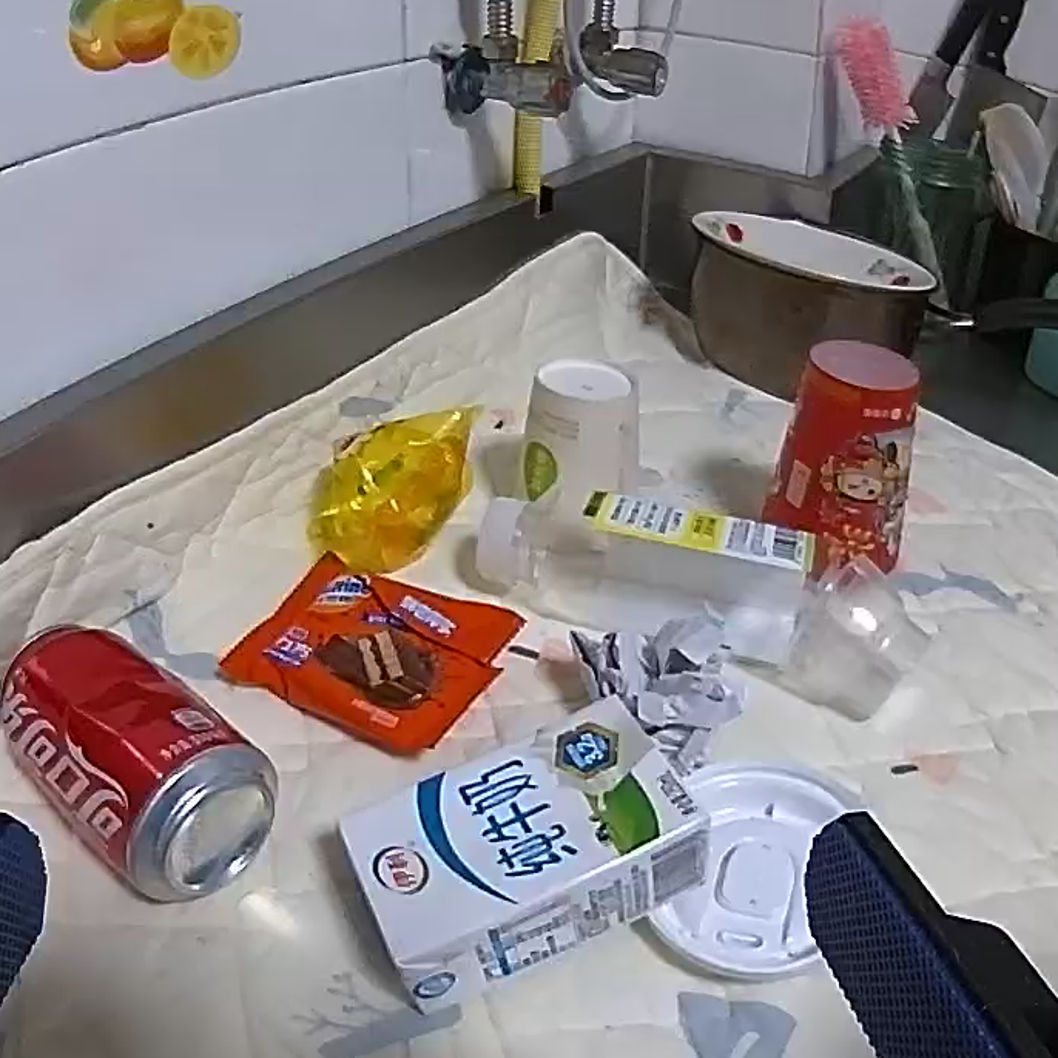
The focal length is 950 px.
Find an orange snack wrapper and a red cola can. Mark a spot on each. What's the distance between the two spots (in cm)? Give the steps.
Orange snack wrapper: at (386, 660), depth ≈ 39.8 cm
Red cola can: at (121, 744), depth ≈ 30.7 cm
Offset across the image ≈ 8.9 cm
Depth offset = 39.8 - 30.7 = 9.1 cm
Total distance = sqrt(offset across the image^2 + depth offset^2) = sqrt(8.9^2 + 9.1^2) = 12.7 cm
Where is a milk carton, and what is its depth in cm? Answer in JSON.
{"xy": [489, 869], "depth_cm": 28.5}
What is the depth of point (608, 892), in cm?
28.3
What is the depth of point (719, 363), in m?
0.653
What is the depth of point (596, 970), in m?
0.303
